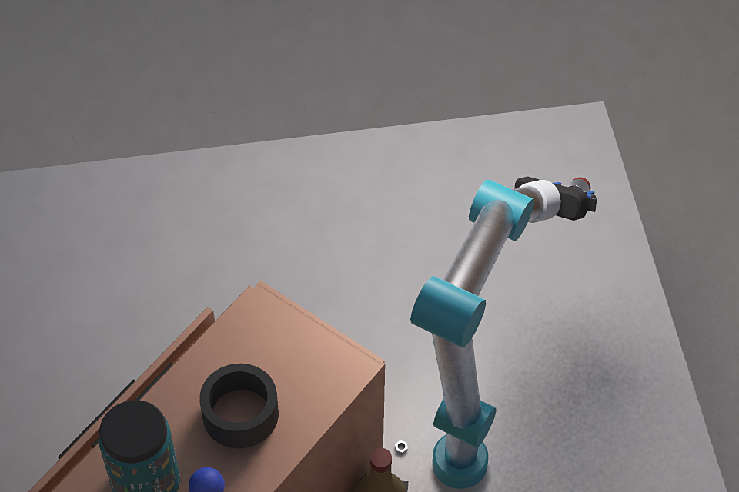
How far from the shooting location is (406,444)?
8.287ft

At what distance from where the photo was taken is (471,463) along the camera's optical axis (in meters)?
2.469

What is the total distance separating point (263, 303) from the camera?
2175mm

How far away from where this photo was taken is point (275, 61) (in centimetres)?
418.6

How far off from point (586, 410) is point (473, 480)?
0.783ft

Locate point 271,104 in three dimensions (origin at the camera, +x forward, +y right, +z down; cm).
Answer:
(410.1, -25.7, -37.1)

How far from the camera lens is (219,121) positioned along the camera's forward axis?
406.6cm

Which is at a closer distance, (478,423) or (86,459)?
(86,459)

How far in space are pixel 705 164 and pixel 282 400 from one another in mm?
2178

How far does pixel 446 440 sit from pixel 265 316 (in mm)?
437

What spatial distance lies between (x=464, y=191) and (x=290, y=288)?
375 mm

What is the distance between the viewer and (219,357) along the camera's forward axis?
6.968 ft

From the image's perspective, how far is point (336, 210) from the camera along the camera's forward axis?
2.809 m

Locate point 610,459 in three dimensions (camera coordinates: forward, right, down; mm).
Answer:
(2524, 388, 344)

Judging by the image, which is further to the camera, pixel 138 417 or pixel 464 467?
pixel 464 467

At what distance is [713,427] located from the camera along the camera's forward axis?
355.4 centimetres

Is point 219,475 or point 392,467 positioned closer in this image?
point 219,475
